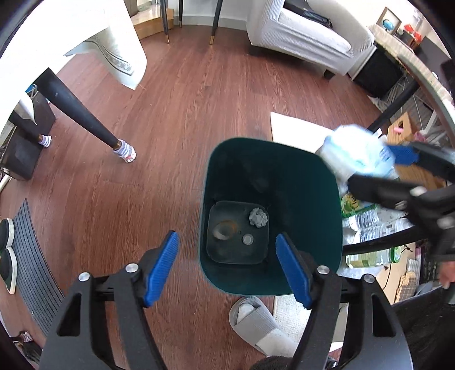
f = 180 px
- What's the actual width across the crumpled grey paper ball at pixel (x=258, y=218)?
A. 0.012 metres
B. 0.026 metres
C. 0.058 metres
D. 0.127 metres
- C.
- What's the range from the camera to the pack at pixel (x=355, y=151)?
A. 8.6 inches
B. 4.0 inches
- B.
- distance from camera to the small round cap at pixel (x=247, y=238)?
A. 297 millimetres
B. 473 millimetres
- B.
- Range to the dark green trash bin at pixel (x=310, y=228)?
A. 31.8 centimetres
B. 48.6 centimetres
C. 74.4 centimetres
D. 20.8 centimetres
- A.
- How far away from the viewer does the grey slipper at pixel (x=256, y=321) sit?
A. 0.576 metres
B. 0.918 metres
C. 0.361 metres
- C.
